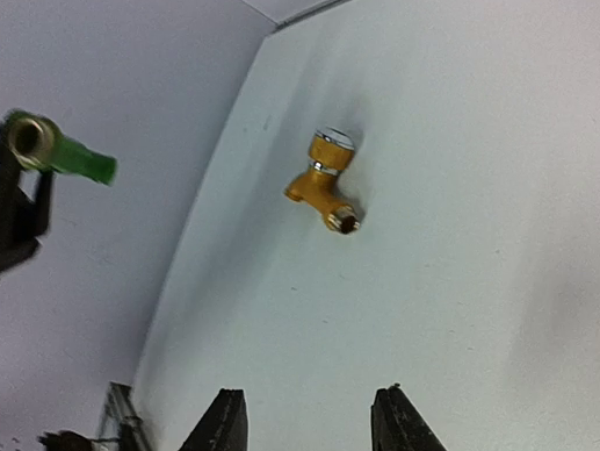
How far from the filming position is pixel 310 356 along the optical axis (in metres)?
0.330

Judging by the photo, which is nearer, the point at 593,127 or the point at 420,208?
the point at 593,127

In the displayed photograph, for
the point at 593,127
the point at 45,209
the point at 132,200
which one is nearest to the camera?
the point at 593,127

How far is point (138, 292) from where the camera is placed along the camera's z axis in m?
0.652

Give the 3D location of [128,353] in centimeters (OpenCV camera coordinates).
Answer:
(-31.0, 23.4, 65.5)

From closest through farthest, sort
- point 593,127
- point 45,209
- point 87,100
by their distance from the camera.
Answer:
point 593,127, point 45,209, point 87,100

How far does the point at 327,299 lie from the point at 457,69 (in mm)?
224

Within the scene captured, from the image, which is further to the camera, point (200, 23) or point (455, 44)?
point (200, 23)

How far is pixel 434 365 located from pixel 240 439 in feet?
0.626

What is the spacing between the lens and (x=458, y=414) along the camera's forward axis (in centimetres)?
21.3

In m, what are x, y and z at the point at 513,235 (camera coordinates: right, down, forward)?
(0.132, 0.007, 0.224)

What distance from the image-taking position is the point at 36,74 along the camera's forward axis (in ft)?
1.637

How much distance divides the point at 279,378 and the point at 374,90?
0.292 m

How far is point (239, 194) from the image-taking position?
0.533 metres

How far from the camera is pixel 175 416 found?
0.482 metres

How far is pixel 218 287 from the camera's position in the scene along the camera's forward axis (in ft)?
1.629

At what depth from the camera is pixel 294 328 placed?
0.358m

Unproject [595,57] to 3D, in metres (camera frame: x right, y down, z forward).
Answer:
(0.199, -0.110, 0.200)

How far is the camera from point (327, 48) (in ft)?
1.578

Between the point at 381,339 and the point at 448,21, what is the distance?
11.36 inches

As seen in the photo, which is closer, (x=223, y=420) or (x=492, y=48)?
(x=223, y=420)

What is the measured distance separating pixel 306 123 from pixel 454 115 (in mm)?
205

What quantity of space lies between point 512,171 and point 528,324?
0.101 metres
